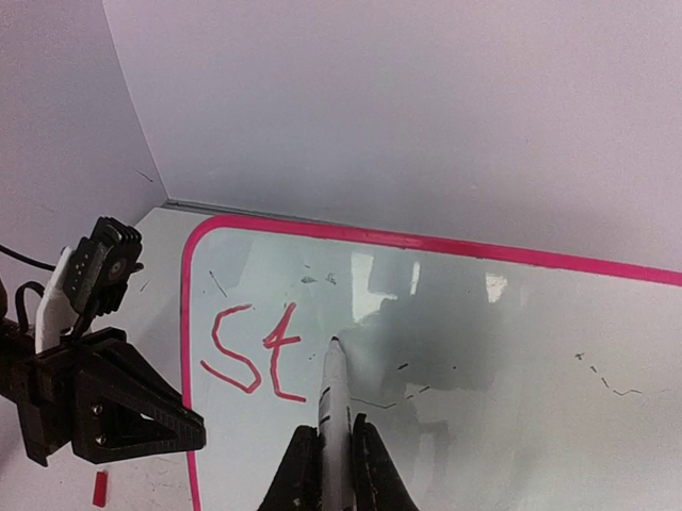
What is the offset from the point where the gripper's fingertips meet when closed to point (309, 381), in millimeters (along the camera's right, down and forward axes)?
(-13, 5, 65)

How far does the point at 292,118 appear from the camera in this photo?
1.680 ft

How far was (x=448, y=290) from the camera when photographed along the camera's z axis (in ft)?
0.459

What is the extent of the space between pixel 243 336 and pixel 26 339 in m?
0.158

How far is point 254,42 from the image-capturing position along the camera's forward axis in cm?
44.5

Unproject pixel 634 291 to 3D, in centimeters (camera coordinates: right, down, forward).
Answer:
(12.1, 1.4, 11.3)

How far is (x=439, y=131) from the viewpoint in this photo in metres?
0.441

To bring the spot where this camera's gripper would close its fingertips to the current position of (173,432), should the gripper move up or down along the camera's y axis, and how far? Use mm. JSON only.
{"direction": "down", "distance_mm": 48}

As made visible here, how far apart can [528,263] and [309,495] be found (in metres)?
0.113

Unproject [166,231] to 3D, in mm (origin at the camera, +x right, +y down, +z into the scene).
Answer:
(-309, -46, 632)

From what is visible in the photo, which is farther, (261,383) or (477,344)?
(261,383)

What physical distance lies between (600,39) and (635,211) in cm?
23.4

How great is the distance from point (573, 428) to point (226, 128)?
603mm

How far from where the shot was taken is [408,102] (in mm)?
431

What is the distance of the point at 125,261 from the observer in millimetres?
187

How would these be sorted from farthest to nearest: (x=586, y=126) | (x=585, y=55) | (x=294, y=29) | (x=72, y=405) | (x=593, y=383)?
(x=294, y=29) > (x=586, y=126) > (x=585, y=55) > (x=72, y=405) > (x=593, y=383)

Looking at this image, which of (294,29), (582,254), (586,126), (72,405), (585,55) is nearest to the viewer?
(72,405)

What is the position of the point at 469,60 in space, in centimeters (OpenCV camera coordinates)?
(15.7, -22.7, 36.2)

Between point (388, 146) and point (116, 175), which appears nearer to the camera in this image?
point (388, 146)

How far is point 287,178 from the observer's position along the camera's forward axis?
595 millimetres

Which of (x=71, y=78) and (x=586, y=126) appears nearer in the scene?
(x=586, y=126)

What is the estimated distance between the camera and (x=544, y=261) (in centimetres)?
12.7

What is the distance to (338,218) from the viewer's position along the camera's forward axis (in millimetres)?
610

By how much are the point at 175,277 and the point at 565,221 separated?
581 mm

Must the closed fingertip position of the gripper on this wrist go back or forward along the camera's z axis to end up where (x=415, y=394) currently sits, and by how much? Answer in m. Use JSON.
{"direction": "forward", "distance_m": 0.050}

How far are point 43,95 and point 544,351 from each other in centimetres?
69.8

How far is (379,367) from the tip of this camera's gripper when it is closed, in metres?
0.058
